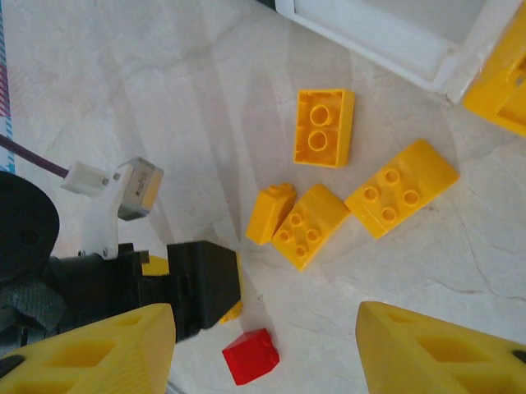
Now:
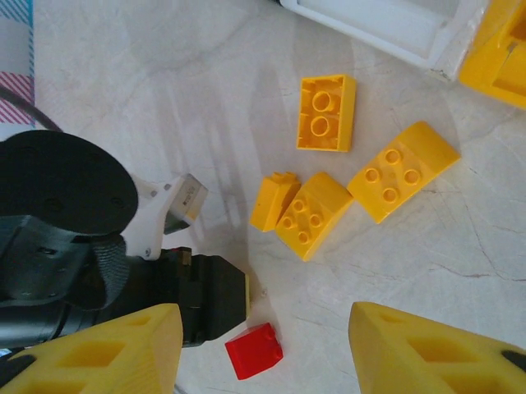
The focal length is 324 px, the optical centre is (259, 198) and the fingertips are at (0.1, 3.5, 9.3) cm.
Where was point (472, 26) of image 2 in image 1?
[482, 58]
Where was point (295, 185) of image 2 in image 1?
[291, 196]
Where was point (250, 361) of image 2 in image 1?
[247, 366]
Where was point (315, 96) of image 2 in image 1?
[312, 109]
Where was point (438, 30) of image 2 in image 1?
[445, 56]
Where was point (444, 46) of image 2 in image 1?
[450, 72]
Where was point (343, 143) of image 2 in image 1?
[342, 158]
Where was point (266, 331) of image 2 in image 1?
[263, 337]
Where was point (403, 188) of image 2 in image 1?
[402, 208]
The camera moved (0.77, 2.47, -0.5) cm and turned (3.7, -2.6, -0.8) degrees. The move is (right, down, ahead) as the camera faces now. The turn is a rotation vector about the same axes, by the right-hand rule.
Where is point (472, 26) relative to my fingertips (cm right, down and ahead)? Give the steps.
Same point in image 1: (482, 58)
Lens distortion: small
Without the rotation = (482, 58) rotated by (-3.7, 2.6, 0.8) degrees = (500, 81)
Shift in y = 81 - 26 = 55 px
Pixels from centre = 81 - 198 = -117 px
Depth = (focal length · move down - pixels from centre · move ahead) / shift = (324 · 2.47 - (-117) · (-0.5)) / 55 = (800.28 - 58.5) / 55 = 741.78 / 55 = 13.5 cm
Right of the camera = (x - centre x) · depth / focal length = (472 - 259) · 13.5 / 324 = 8.9 cm
Down from the camera = (y - centre y) · depth / focal length = (26 - 198) · 13.5 / 324 = -7.2 cm
From the fingertips = (right, down, depth) - fingertips = (8.9, -7.2, 13.5) - (0.1, 3.5, 9.3) = (8.8, -10.7, 4.2) cm
Between the fingers? no
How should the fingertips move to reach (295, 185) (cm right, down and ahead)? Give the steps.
Same point in image 1: (291, 196)
Lens distortion: small
Without the rotation = (291, 196) rotated by (-3.7, 2.6, 0.8) degrees = (306, 218)
Shift in y = 218 - 185 = 33 px
Pixels from centre = 218 - 198 = 20 px
Depth = (focal length · move down - pixels from centre · move ahead) / shift = (324 · 2.47 - 20 · (-0.5)) / 33 = (800.28 - (-10)) / 33 = 810.28 / 33 = 24.6 cm
Right of the camera = (x - centre x) · depth / focal length = (295 - 259) · 24.6 / 324 = 2.7 cm
Down from the camera = (y - centre y) · depth / focal length = (185 - 198) · 24.6 / 324 = -1.0 cm
From the fingertips = (right, down, depth) - fingertips = (2.7, -1.0, 24.6) - (0.1, 3.5, 9.3) = (2.6, -4.5, 15.3) cm
Between the fingers? no
